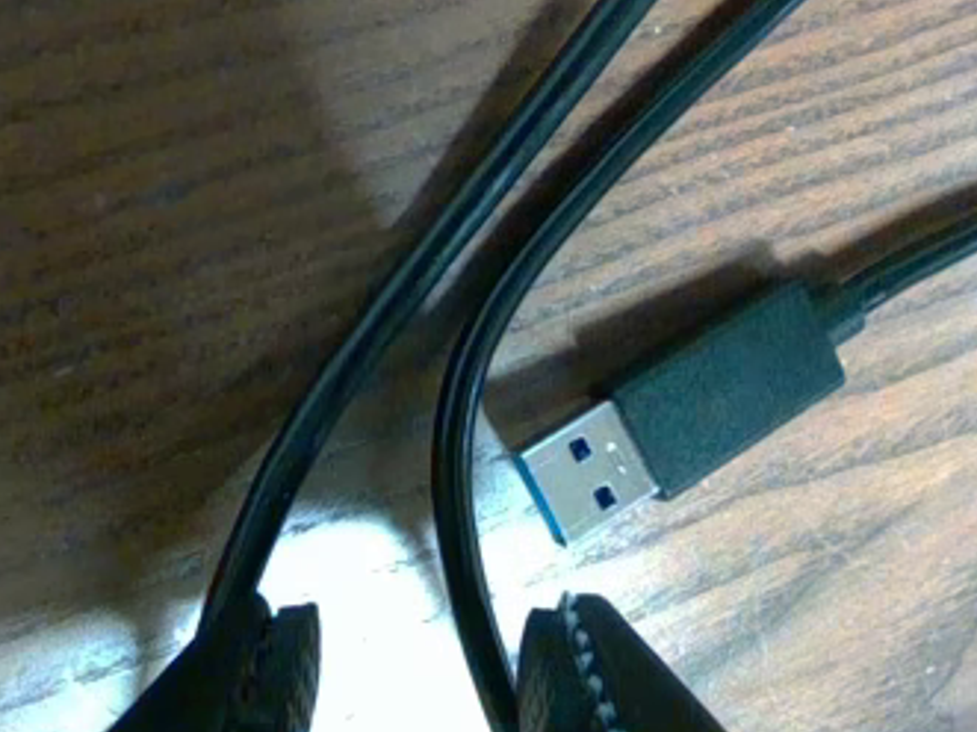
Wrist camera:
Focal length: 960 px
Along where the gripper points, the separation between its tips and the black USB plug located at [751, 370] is 2.6 cm.
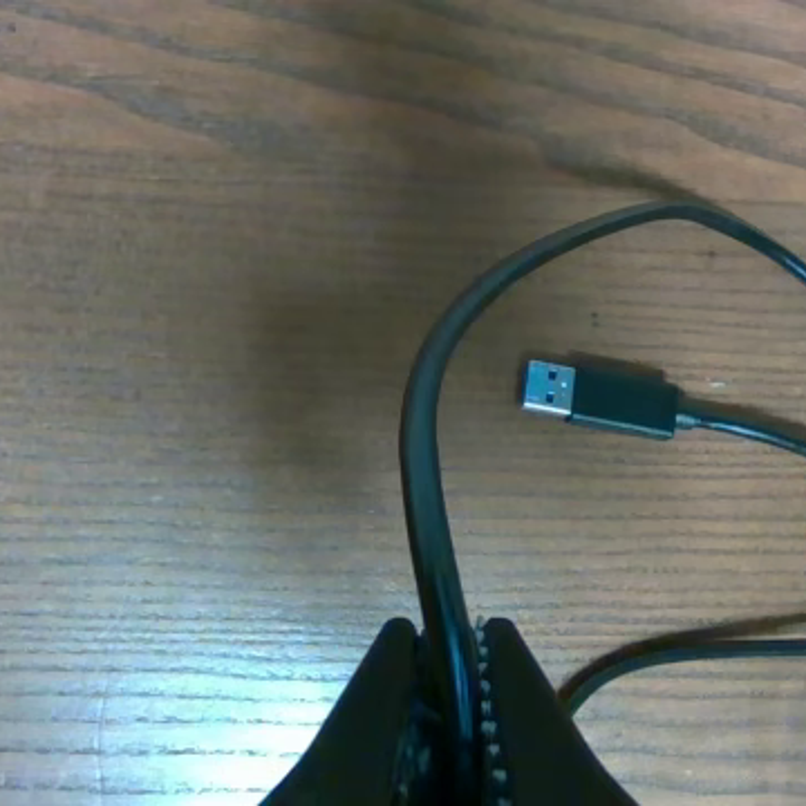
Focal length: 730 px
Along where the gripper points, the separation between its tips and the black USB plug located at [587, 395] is 9.6 cm.
